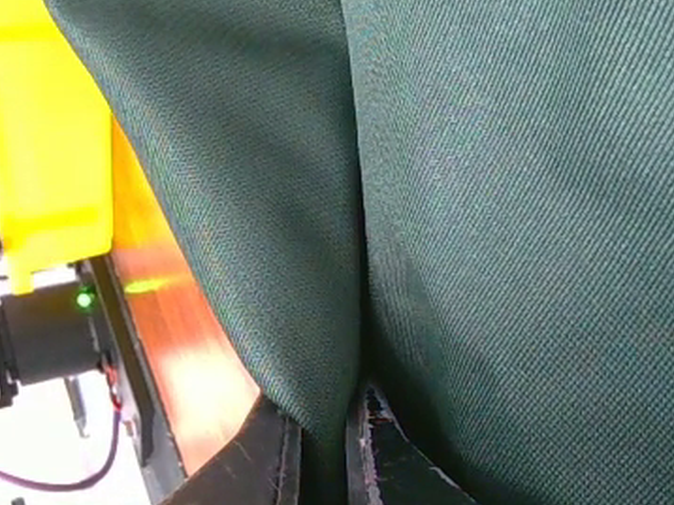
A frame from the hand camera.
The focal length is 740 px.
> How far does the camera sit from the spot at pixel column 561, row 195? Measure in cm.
Roughly 8.8 centimetres
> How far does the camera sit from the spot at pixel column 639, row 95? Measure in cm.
Roughly 7.7 centimetres
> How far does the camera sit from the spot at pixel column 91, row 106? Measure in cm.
Roughly 35.3 centimetres
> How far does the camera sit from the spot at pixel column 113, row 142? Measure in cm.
Roughly 37.4 centimetres
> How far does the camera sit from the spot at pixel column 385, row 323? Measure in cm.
Roughly 12.1 centimetres
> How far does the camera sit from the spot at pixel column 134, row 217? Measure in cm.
Roughly 36.8 centimetres
